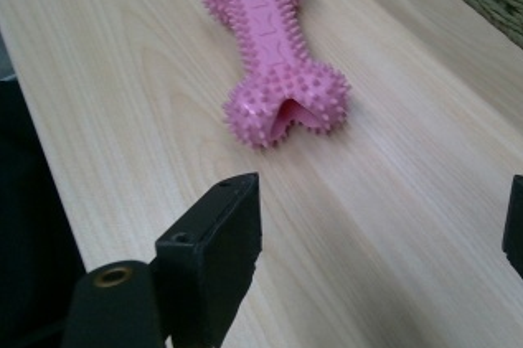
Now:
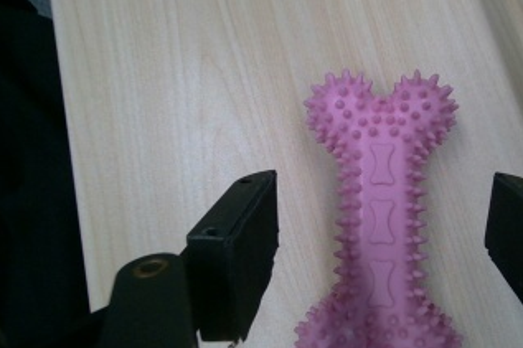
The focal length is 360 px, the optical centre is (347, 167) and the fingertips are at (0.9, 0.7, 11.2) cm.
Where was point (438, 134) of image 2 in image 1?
out of view
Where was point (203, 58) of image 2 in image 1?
[124, 13]
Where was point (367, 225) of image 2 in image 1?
[263, 60]
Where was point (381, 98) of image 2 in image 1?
out of view
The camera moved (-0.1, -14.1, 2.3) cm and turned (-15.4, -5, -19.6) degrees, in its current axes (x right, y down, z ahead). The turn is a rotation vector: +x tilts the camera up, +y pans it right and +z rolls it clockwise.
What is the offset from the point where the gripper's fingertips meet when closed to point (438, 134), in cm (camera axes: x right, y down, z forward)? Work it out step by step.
Same point in image 1: out of view, so can't triangulate
Estimated depth ≈ 13.8 cm
Right of the camera = (x − centre x) × depth ÷ focal length = (438 − 347) × 13.8 ÷ 360 = 3.5 cm
Down from the camera = (y − centre y) × depth ÷ focal length = (134 − 167) × 13.8 ÷ 360 = -1.3 cm
From the fingertips = (right, down, depth) − fingertips = (3.5, -1.3, 13.8) − (0.9, 0.7, 11.2) = (2.6, -2.0, 2.6) cm
Between the fingers? no
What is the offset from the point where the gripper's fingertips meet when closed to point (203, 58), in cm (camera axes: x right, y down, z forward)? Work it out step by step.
Same point in image 1: (124, 13)
Lens distortion: small
Without the rotation = (124, 13) rotated by (15.4, 5, 19.6) degrees = (216, -184)
Disparity in y = -184 − 58 = -242 px
Pixels from centre = -184 − 167 = -351 px
Depth = (focal length × move down − pixels from centre × move ahead) ÷ disparity = (360 × (-14.1) − (-351) × 2.3) ÷ (-242) = (-5076 − (-807.3)) ÷ (-242) = -4268.7 ÷ (-242) = 17.6 cm
Right of the camera = (x − centre x) × depth ÷ focal length = (203 − 347) × 17.6 ÷ 360 = -7.0 cm
Down from the camera = (y − centre y) × depth ÷ focal length = (58 − 167) × 17.6 ÷ 360 = -5.3 cm
From the fingertips = (right, down, depth) − fingertips = (-7.0, -5.3, 17.6) − (0.9, 0.7, 11.2) = (-7.9, -6.0, 6.4) cm
Between the fingers? no
